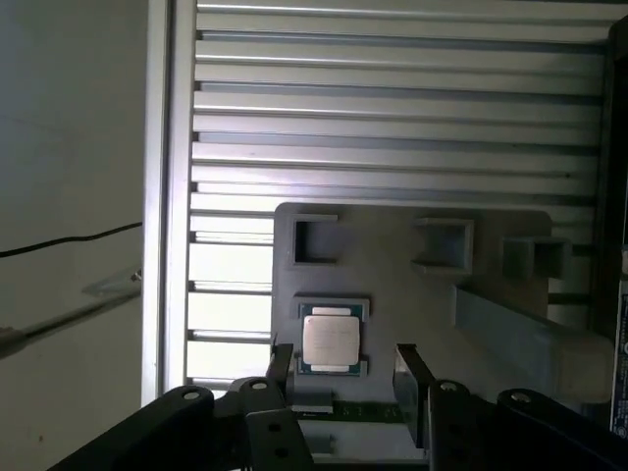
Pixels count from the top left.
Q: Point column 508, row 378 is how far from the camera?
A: About 307 mm
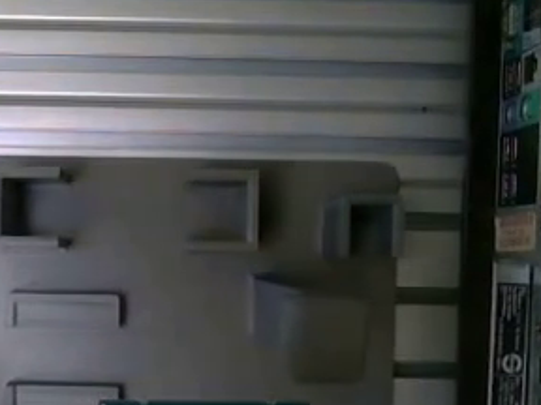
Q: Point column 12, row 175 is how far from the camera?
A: About 339 mm
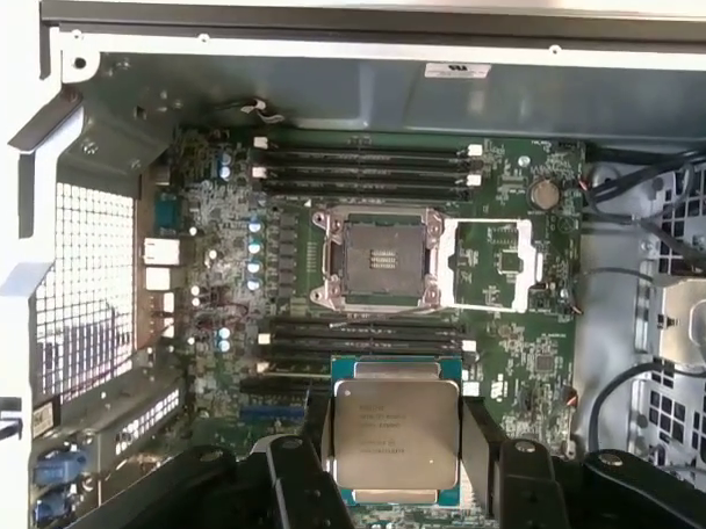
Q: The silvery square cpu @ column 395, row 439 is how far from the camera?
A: About 156 mm
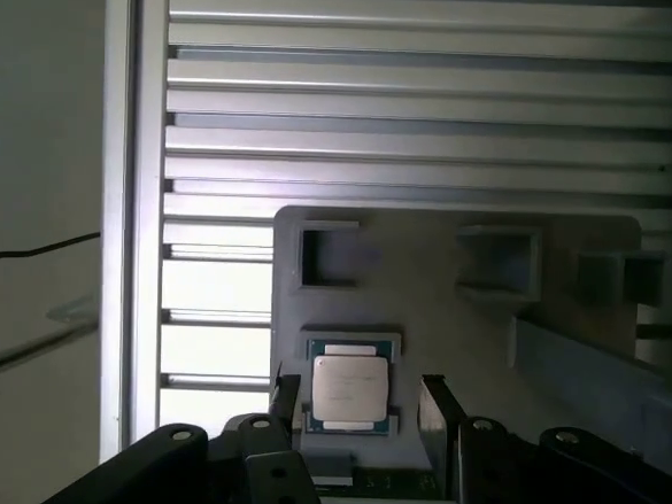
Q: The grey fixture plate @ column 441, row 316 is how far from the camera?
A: About 269 mm
